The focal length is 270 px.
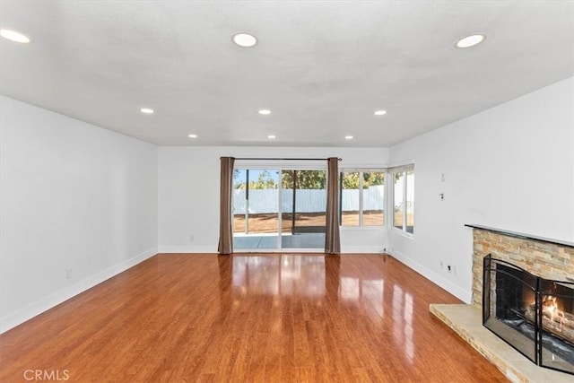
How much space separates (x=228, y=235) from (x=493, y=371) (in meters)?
5.00

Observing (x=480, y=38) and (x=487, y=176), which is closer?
(x=480, y=38)

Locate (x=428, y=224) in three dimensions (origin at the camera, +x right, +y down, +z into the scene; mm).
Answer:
(2411, 566, 4535)

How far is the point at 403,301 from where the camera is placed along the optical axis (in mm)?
3611

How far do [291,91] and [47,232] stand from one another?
11.4 feet

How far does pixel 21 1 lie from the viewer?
4.45 ft

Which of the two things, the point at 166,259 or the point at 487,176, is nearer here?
the point at 487,176

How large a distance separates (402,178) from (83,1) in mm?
5684

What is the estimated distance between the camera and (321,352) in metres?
2.50

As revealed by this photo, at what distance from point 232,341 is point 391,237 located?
459 cm

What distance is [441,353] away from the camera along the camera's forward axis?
2484 millimetres

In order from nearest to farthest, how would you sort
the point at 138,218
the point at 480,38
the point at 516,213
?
the point at 480,38
the point at 516,213
the point at 138,218

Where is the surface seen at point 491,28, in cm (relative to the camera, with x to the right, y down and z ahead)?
(119, -95, 155)

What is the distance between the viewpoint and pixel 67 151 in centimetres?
370

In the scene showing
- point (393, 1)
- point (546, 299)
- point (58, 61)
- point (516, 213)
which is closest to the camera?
point (393, 1)

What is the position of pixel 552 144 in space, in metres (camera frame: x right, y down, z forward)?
(2.44, -0.43, 2.45)

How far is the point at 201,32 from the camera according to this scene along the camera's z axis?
5.25ft

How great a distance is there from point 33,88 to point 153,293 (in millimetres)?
2855

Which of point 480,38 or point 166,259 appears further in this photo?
point 166,259

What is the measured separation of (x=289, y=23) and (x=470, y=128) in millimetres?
3161

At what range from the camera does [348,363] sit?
234cm

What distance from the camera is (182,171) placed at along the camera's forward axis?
6242mm

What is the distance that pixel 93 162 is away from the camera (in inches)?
165
